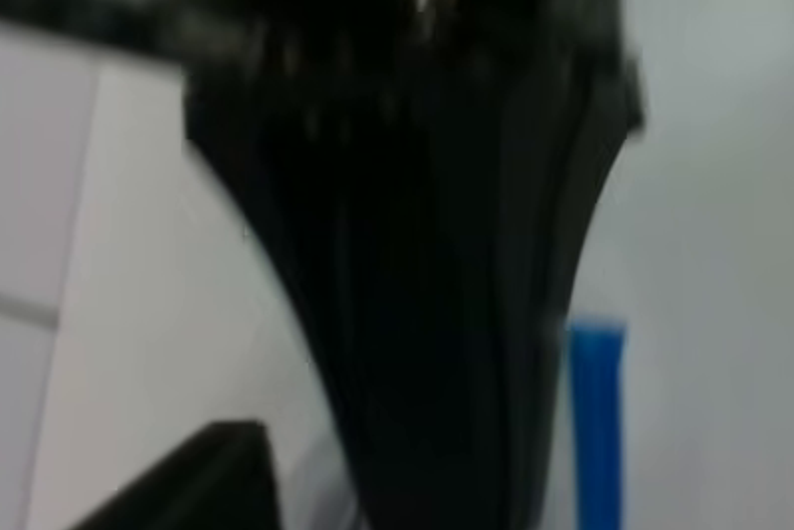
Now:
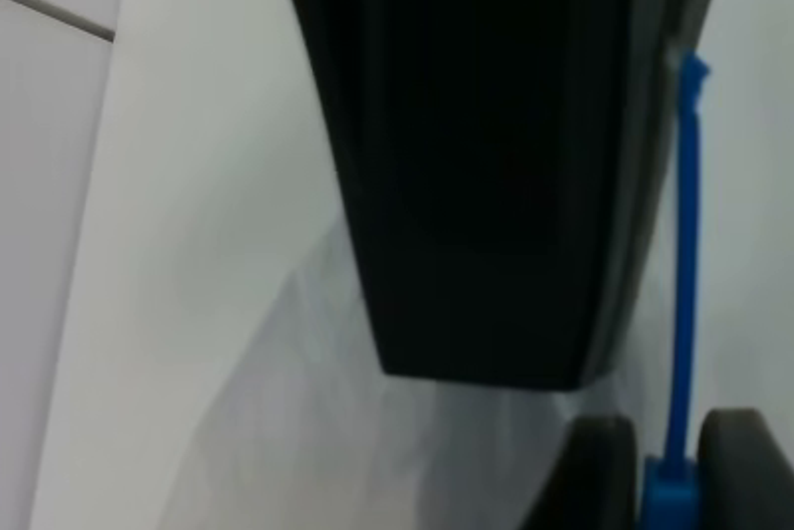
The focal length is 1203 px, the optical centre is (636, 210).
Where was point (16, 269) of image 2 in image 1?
out of view
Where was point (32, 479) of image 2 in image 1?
out of view
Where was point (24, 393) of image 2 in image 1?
out of view
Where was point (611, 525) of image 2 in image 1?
on the gripper
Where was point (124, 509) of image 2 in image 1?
out of view
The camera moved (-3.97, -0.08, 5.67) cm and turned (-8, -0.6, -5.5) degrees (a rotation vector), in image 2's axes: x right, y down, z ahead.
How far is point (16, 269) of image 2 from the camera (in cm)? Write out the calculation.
In image 1: out of view, so can't triangulate
Depth by eye: about 39.6 cm
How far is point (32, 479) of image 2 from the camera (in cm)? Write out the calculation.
In image 1: out of view, so can't triangulate
Depth by eye: about 39.4 cm
